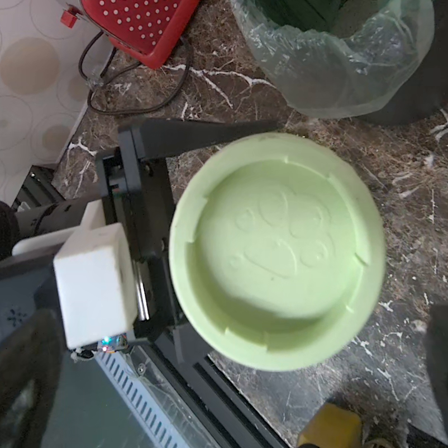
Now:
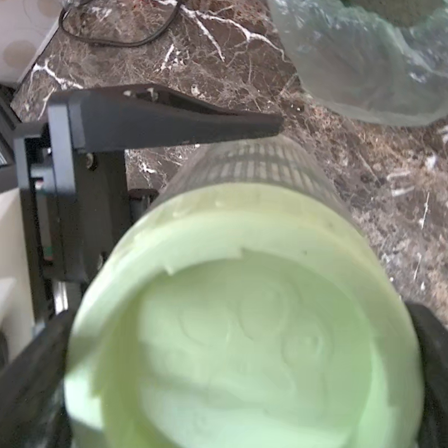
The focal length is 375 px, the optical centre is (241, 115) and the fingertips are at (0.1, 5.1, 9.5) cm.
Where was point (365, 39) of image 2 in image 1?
[319, 52]
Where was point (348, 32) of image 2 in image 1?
[306, 49]
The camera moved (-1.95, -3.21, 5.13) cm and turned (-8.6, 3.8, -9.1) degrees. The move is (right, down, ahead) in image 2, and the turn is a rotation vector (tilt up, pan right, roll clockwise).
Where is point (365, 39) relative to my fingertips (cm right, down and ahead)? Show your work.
Match in image 1: (319, 52)
Lens distortion: small
Without the rotation = (319, 52) rotated by (8.6, -3.8, 9.1) degrees = (309, 5)
Shift in x = 309 - 365 = -56 px
Pixels from centre = 309 - 241 = 68 px
Depth = (focal length × move right - pixels from centre × move ahead) / shift = (375 × (-1.95) - 68 × 5.13) / (-56) = (-731.25 - 348.84) / (-56) = -1080.09 / (-56) = 19.3 cm
Right of the camera ≈ 6.3 cm
Down from the camera ≈ -3.6 cm
Offset = (right, down, depth) - fingertips = (6.3, -3.6, 19.3) - (0.1, 5.1, 9.5) = (6.2, -8.7, 9.8) cm
If I closed now, would that point be between the fingertips? no
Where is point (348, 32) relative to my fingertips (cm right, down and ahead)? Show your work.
Match in image 1: (306, 49)
Lens distortion: small
Without the rotation = (306, 49) rotated by (8.6, -3.8, 9.1) degrees = (297, 0)
Shift in x = 297 - 348 = -51 px
Pixels from centre = 297 - 241 = 56 px
Depth = (focal length × move right - pixels from centre × move ahead) / shift = (375 × (-1.95) - 56 × 5.13) / (-51) = (-731.25 - 287.28) / (-51) = -1018.53 / (-51) = 20.0 cm
Right of the camera ≈ 5.7 cm
Down from the camera ≈ -4.1 cm
Offset = (right, down, depth) - fingertips = (5.7, -4.1, 20.0) - (0.1, 5.1, 9.5) = (5.6, -9.2, 10.5) cm
If I closed now, would that point be between the fingertips? no
